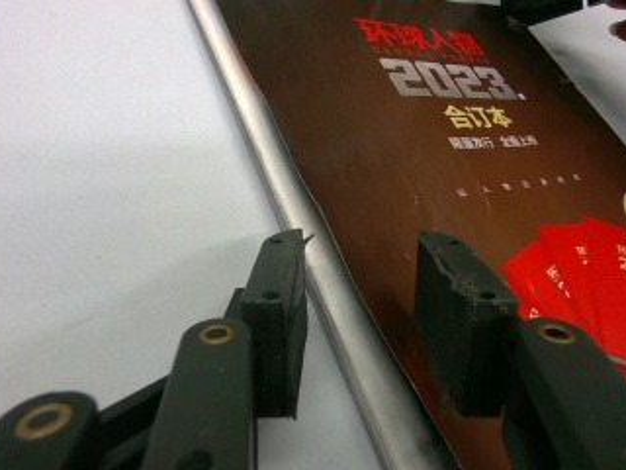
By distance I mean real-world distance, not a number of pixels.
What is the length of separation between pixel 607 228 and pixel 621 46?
0.824 ft

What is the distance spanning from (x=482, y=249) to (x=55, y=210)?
0.13 metres

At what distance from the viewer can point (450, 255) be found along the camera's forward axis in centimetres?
8.7

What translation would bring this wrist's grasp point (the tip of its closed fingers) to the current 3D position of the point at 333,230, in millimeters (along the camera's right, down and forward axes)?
(-8, -9, 11)

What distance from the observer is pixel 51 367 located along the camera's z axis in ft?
0.28

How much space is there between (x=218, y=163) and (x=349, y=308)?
0.191 feet

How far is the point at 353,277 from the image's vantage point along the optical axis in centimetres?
11.7

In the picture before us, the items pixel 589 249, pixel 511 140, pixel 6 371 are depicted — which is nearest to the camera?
pixel 6 371

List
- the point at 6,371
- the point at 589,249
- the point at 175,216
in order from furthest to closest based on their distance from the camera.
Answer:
1. the point at 589,249
2. the point at 175,216
3. the point at 6,371

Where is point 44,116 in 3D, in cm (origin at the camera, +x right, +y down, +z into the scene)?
(-7.3, -3.2, 11.7)

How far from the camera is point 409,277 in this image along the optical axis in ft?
0.41

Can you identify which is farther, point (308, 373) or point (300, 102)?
point (300, 102)

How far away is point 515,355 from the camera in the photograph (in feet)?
0.22

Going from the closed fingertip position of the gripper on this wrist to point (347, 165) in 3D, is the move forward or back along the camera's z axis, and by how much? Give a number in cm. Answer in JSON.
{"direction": "forward", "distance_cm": 2.9}

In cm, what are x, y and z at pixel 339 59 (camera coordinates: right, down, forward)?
(1.1, -7.2, 17.5)

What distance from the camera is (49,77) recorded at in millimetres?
125

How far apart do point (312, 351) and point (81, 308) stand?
2.11 inches

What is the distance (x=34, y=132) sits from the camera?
0.373 ft

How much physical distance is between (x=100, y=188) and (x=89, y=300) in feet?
0.10

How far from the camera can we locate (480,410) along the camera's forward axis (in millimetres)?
75

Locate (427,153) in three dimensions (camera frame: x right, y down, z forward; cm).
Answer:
(4.4, -3.1, 16.1)

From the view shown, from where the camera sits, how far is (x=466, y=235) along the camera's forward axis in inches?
5.65

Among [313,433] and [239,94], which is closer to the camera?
[313,433]

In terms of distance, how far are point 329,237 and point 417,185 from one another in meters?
0.04

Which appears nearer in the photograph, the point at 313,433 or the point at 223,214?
the point at 313,433

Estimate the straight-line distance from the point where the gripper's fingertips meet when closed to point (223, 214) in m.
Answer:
0.04

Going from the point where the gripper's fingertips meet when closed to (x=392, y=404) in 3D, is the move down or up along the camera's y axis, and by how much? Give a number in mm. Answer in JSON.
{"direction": "down", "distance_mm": 34}
